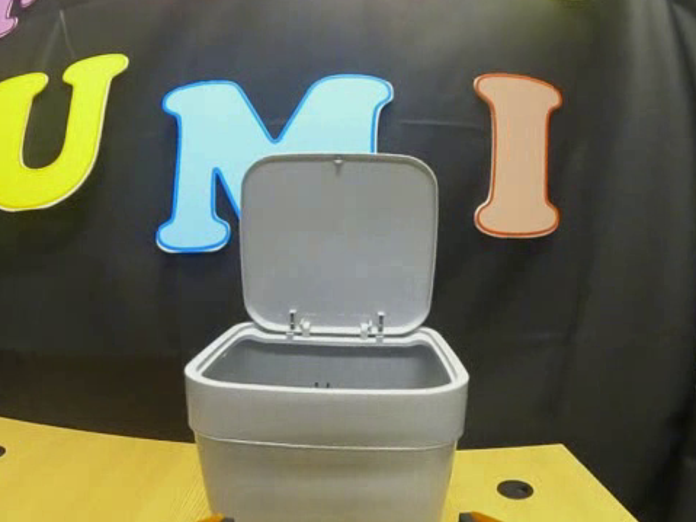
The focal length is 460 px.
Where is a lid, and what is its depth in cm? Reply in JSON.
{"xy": [334, 205], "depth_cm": 40.8}
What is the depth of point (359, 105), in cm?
57.2
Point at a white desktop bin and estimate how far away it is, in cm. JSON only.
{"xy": [302, 394], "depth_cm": 26.9}
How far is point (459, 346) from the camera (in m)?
0.697
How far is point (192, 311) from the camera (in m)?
0.645
